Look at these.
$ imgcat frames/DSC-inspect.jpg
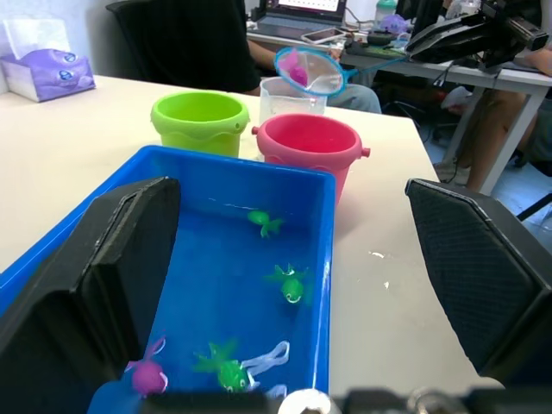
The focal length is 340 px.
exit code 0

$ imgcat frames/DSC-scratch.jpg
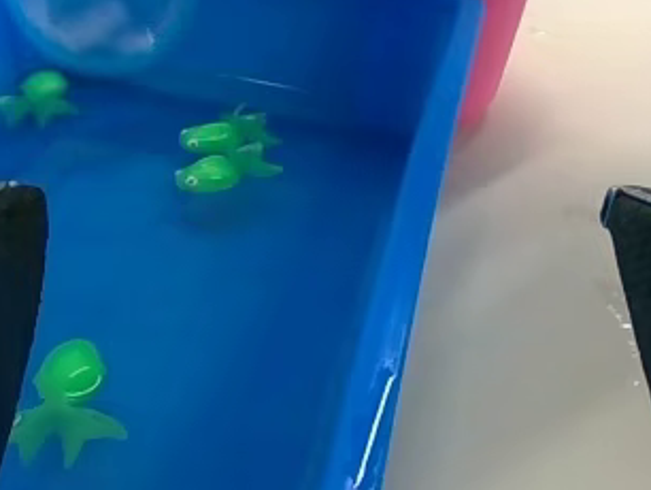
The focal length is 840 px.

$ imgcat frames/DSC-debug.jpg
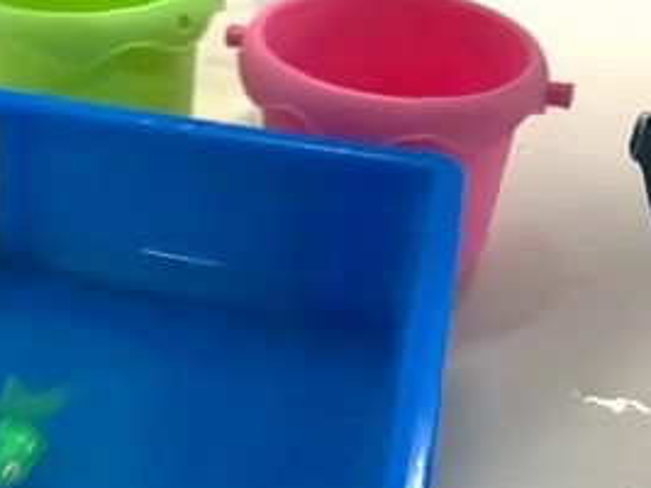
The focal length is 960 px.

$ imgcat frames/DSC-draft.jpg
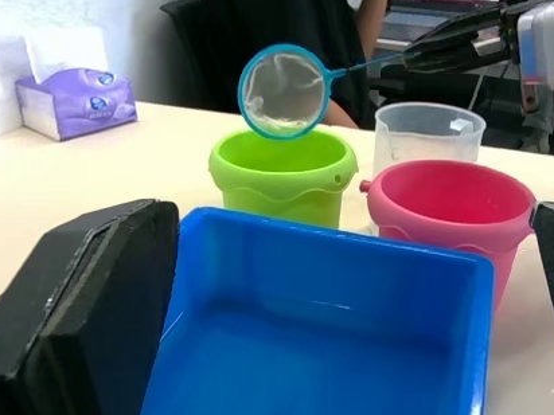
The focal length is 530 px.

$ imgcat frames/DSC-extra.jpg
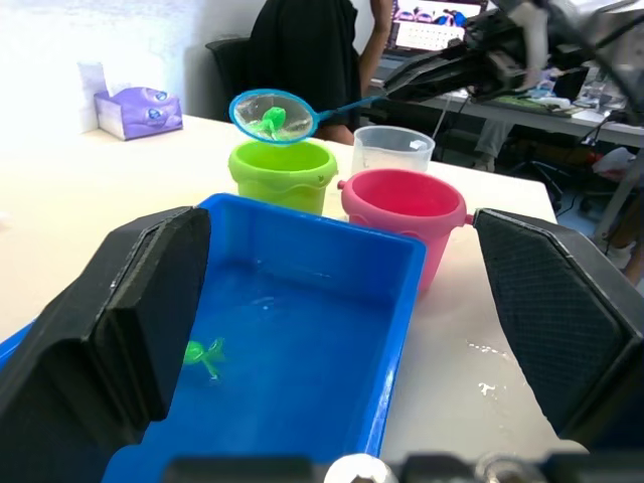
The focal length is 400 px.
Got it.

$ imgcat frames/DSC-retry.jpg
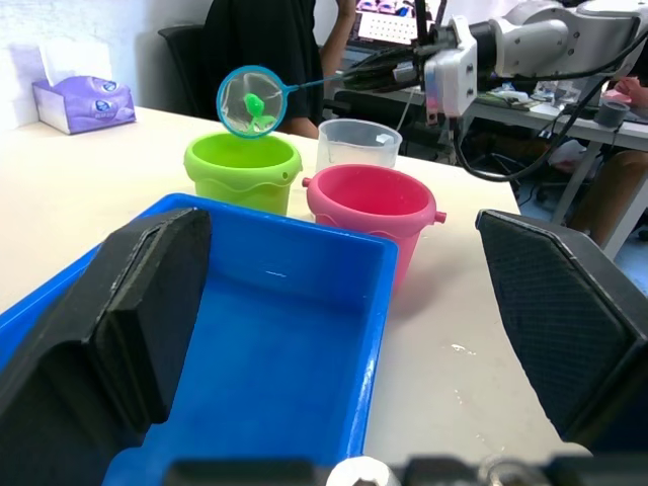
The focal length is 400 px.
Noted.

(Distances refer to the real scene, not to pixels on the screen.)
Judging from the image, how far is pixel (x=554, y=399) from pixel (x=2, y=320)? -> 0.239 metres.
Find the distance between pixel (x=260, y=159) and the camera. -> 0.427 metres.
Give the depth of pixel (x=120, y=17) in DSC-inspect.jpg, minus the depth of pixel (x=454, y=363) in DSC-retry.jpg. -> 0.539 metres.
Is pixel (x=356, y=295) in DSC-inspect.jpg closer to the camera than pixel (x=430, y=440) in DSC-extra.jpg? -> No.
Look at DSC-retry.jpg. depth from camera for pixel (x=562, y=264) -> 0.068 metres.
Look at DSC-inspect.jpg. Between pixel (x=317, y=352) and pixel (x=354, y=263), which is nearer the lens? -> Pixel (x=317, y=352).
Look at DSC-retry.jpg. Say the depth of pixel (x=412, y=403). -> 0.264 metres.
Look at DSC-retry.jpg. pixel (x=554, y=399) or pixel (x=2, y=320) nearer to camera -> Pixel (x=554, y=399).
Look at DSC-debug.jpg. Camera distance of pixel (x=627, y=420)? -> 0.322 metres.
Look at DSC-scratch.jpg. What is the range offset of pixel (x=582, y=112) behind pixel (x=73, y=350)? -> 0.177 metres.
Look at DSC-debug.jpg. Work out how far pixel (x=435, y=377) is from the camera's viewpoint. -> 0.230 metres.
